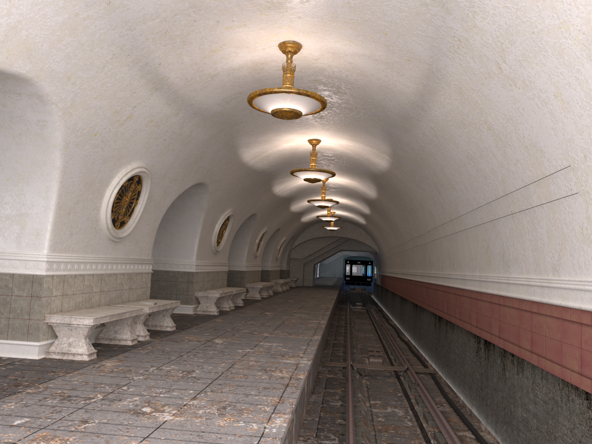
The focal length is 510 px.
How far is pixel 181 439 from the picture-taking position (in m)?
3.53

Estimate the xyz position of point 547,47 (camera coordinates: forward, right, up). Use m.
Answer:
(3.84, 1.89, 1.31)

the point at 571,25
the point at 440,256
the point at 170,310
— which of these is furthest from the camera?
the point at 440,256

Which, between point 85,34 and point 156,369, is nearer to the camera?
point 85,34

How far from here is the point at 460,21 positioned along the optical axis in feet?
14.9

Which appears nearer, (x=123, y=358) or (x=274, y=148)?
(x=123, y=358)

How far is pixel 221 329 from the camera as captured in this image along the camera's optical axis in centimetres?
936

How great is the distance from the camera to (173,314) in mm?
11523

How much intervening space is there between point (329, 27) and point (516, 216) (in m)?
3.08

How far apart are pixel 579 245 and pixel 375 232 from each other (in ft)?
68.4

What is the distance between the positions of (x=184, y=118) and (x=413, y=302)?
1017 centimetres

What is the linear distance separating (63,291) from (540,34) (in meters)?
5.89

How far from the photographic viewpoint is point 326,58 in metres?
6.81

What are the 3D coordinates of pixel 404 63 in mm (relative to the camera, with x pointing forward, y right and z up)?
(6058, 1288, 1868)

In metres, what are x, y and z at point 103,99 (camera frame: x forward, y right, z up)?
(5.92, -2.23, 1.42)

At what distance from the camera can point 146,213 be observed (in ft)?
28.7

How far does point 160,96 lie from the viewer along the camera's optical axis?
6.77 m

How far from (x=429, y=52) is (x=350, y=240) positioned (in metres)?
27.4

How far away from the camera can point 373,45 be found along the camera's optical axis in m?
6.00

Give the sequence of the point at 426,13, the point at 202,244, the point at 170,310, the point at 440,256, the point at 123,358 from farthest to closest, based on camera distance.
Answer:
1. the point at 202,244
2. the point at 440,256
3. the point at 170,310
4. the point at 123,358
5. the point at 426,13

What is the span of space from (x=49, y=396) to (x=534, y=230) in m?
4.99

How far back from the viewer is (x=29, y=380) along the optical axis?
16.2 feet

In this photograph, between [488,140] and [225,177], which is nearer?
[488,140]
